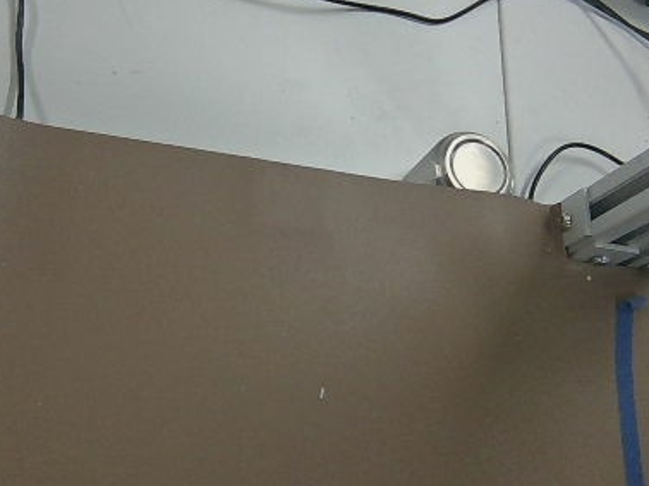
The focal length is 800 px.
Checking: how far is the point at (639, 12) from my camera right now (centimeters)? 65.7 cm
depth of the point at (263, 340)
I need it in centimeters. 35.8 cm
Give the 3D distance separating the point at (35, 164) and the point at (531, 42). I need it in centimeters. 40.8 cm
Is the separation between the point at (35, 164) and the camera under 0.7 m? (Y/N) Y
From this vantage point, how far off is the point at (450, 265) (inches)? 15.7 in
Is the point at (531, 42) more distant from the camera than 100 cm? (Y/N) N
